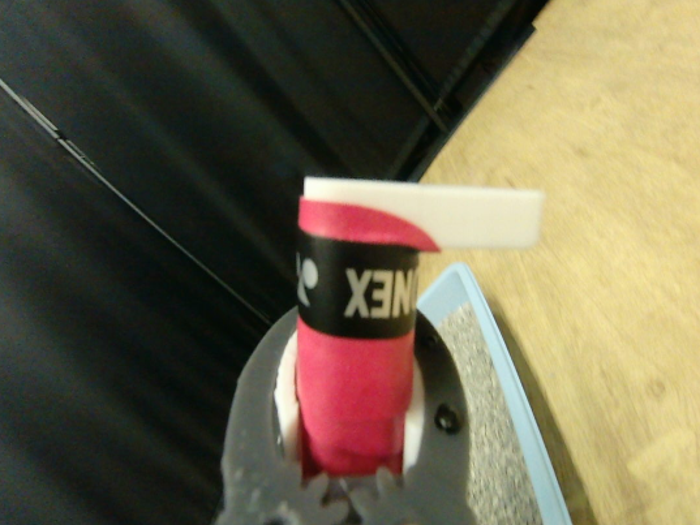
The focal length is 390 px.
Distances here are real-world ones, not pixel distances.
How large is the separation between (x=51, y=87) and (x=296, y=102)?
0.334 meters

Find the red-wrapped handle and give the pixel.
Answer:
[351, 360]

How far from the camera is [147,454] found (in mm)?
634

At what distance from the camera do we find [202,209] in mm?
594

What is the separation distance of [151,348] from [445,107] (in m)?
0.600

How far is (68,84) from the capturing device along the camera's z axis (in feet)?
1.671

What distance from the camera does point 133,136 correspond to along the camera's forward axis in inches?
21.42

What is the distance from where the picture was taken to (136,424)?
0.632 metres

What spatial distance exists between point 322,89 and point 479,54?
0.775 feet

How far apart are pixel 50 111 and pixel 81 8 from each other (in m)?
0.144

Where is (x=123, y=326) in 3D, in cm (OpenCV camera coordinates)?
(-36.2, 10.0, 61.4)

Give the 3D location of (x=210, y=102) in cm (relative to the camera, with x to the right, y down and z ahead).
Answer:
(-19.9, -23.0, 53.8)

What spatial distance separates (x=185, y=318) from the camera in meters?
0.631

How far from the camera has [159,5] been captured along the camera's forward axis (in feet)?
1.594

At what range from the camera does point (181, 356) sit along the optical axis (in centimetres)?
63.8
